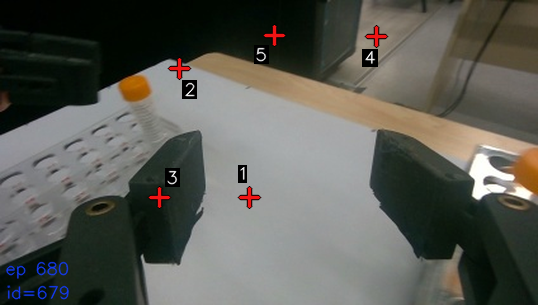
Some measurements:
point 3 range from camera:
68 millimeters
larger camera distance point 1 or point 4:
Point 4
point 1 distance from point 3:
204 millimeters
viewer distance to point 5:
1410 millimeters
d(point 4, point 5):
1373 millimeters
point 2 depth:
492 millimeters
